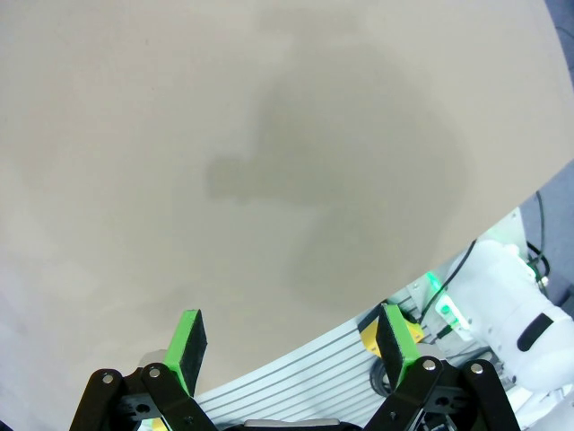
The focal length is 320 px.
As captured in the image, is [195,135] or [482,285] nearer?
[195,135]

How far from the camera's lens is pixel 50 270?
0.943 ft

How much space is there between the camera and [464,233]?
0.317m

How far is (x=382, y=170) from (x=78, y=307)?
0.354m

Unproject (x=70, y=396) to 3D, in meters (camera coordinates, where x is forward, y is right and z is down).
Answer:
(0.381, -0.343, 0.276)

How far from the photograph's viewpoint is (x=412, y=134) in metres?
0.268

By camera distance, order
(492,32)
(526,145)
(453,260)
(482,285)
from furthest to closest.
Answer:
(453,260), (482,285), (526,145), (492,32)

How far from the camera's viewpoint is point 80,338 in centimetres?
33.0

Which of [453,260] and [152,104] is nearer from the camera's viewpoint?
[152,104]

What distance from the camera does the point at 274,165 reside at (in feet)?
0.882

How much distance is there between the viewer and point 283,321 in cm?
34.1

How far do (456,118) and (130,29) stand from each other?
292 millimetres

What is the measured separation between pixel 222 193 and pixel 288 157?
0.063 m

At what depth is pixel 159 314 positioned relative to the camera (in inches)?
12.67

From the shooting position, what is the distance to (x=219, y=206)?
0.914ft

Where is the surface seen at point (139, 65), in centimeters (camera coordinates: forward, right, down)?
(22.1, -11.8, -12.4)

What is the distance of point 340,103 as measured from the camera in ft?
0.826

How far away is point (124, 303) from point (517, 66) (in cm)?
48.1

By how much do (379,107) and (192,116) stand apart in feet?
0.506

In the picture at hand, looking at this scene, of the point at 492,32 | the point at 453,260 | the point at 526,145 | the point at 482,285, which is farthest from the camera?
the point at 453,260

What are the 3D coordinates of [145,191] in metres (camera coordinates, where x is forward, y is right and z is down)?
(0.266, -0.123, -0.026)

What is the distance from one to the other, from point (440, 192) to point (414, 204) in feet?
0.099

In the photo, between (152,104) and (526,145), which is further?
(526,145)
